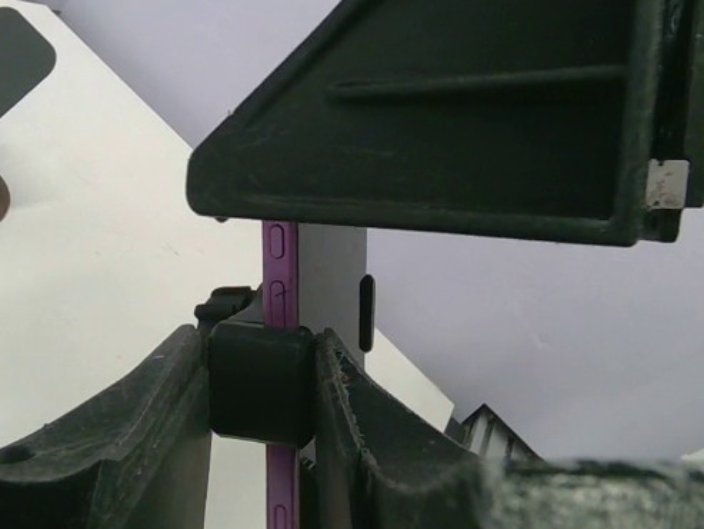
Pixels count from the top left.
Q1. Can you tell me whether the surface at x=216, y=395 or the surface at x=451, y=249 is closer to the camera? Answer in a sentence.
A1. In this photo, of the surface at x=216, y=395 and the surface at x=451, y=249, the one closer to the camera is the surface at x=216, y=395.

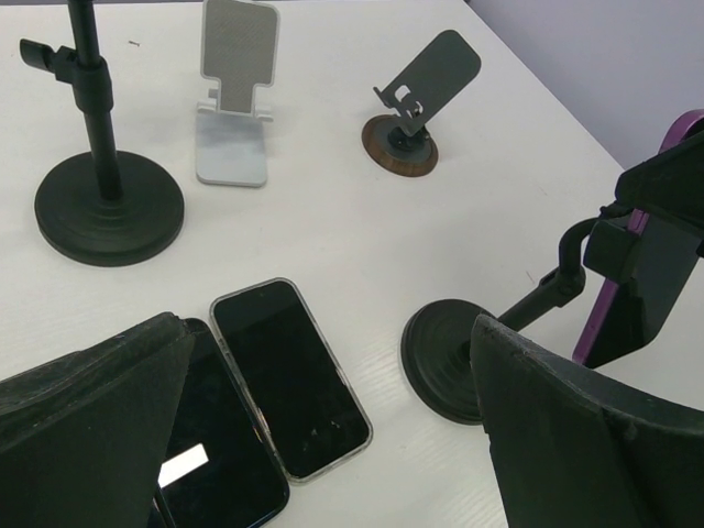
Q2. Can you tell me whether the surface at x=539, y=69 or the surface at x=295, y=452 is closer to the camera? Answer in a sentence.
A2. In this photo, of the surface at x=539, y=69 and the surface at x=295, y=452, the one closer to the camera is the surface at x=295, y=452.

